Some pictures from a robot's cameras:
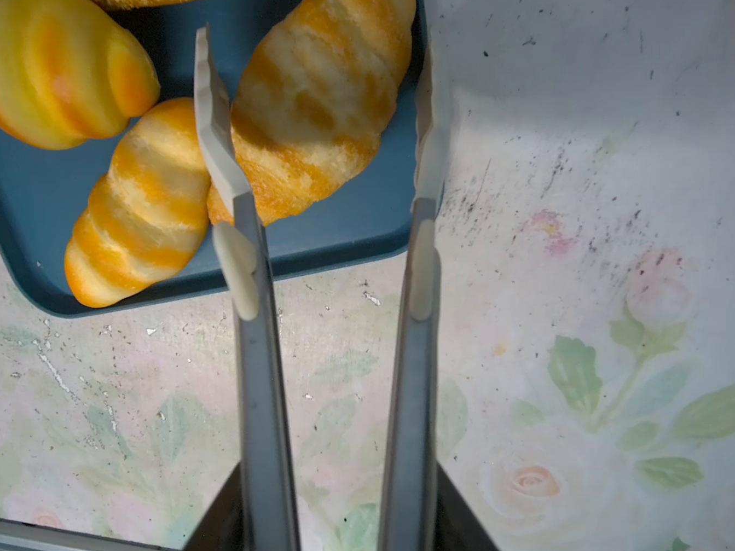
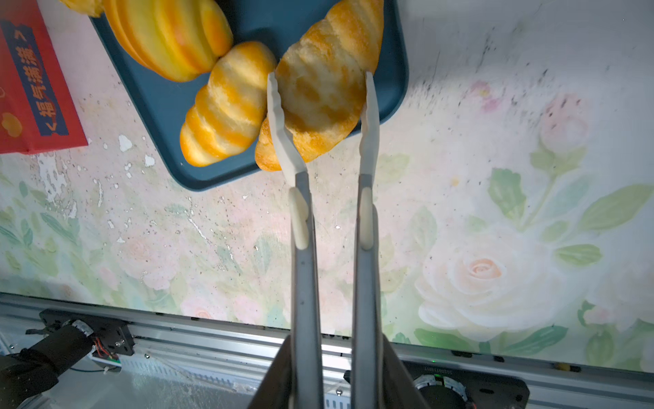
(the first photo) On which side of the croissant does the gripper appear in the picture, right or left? right
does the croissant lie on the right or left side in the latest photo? left
